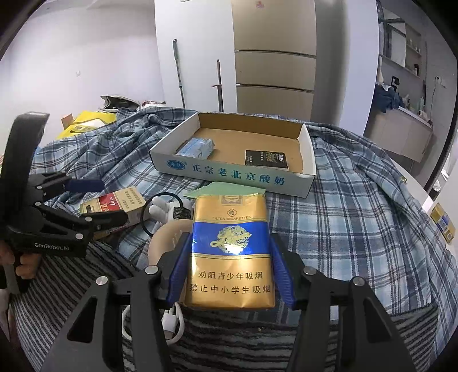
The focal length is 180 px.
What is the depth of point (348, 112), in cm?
96.0
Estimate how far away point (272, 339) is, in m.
0.081
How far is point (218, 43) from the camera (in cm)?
118.5
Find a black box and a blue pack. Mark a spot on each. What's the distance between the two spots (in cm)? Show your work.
Black box: at (266, 158), depth ~ 25.5 cm
Blue pack: at (197, 147), depth ~ 27.0 cm
Difference across the image ~ 10.8 cm
Depth difference = 27.0 - 25.5 = 1.5 cm
Distance = sqrt(difference across the image**2 + depth difference**2) = sqrt(10.8**2 + 1.5**2) = 10.9 cm
